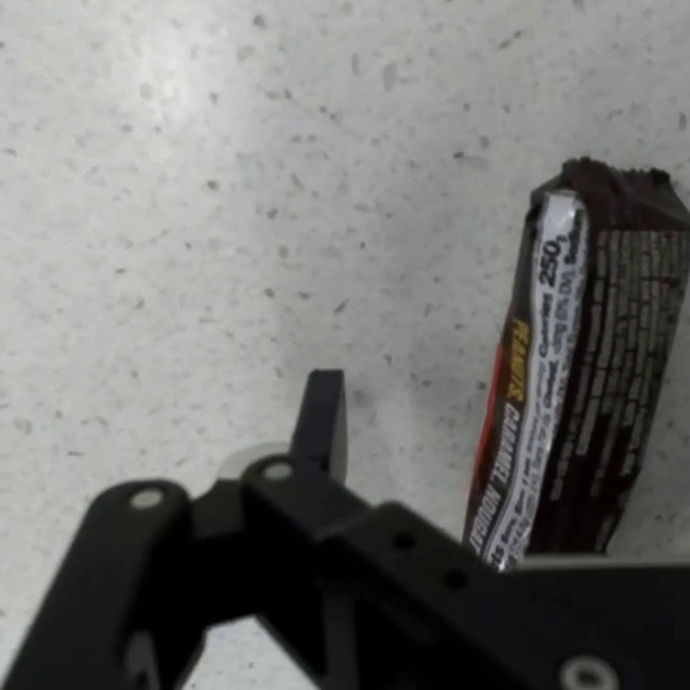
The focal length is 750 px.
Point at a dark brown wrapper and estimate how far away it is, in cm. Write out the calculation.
Location: (590, 362)
Endpoints: (498, 352), (661, 386)
Apparent size = √((661 − 498)² + (386 − 352)²) = 167 px
True size ≈ 3.4 cm
Distance from the camera = focal length × true size / apparent size = 750 × 3.4 / 167 = 15.3 cm
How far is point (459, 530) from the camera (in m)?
0.193
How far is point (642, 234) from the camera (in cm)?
14.0
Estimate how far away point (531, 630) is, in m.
0.074
